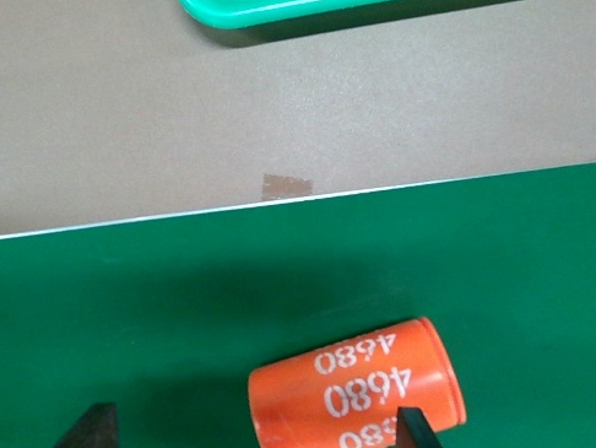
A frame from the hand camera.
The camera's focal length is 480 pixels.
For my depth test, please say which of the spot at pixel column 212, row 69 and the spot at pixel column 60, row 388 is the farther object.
The spot at pixel column 212, row 69
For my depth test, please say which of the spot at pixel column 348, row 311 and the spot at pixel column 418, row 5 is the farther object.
The spot at pixel column 418, row 5
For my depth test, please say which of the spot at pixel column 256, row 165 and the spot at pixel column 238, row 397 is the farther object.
The spot at pixel column 256, row 165
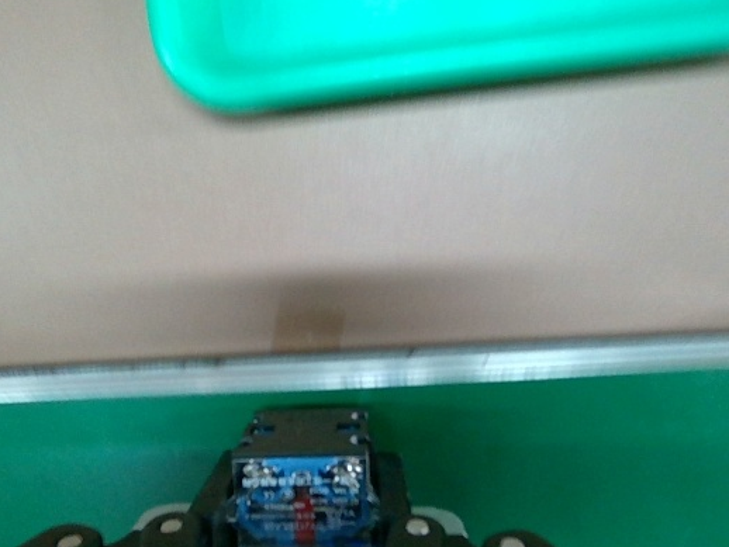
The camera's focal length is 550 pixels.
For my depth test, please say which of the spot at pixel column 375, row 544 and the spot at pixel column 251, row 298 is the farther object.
The spot at pixel column 251, row 298
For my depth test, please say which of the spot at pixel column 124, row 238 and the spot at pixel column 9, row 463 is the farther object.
The spot at pixel column 124, row 238
